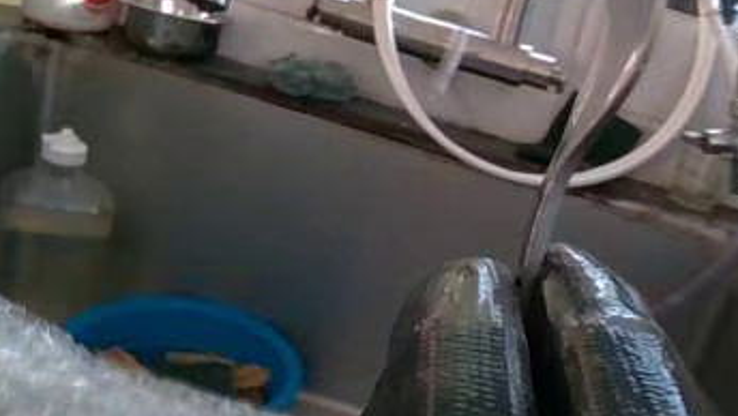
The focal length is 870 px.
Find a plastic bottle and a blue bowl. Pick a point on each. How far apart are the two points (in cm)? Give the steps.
Plastic bottle: at (54, 215), depth ~ 58.5 cm
Blue bowl: at (226, 327), depth ~ 62.5 cm
Gap in the image plane ~ 13.3 cm
Depth gap = 62.5 - 58.5 = 4.0 cm
Distance = sqrt(gap in the image plane**2 + depth gap**2) = sqrt(13.3**2 + 4.0**2) = 13.9 cm
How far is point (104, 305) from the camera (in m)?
0.615
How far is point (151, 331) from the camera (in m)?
0.609
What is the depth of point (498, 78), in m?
0.596
